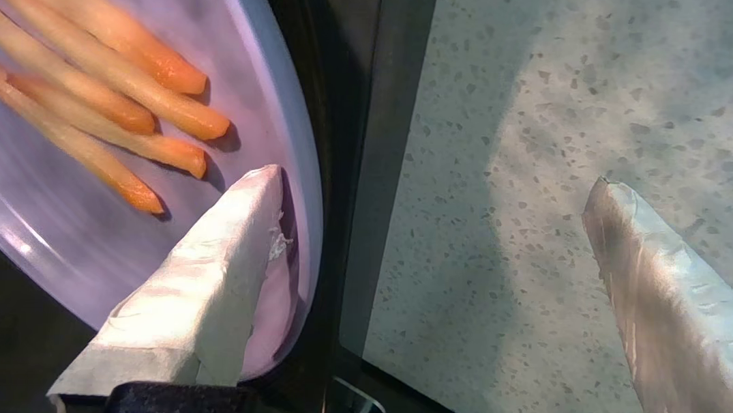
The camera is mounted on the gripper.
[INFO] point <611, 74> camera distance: 5 inches
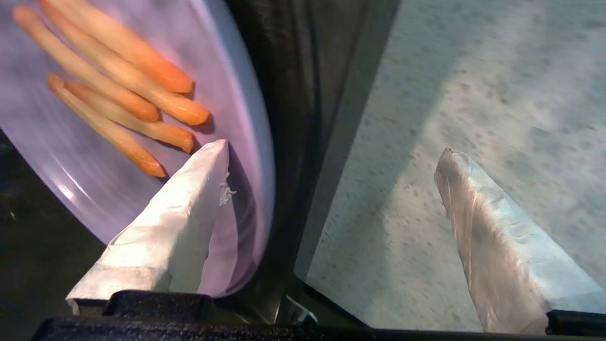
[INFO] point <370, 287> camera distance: 9 inches
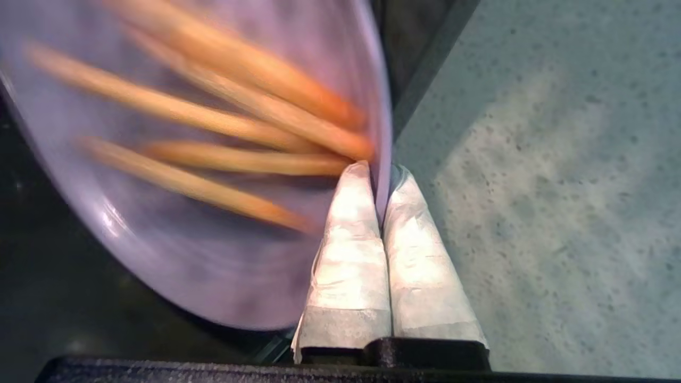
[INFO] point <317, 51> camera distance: 5 inches
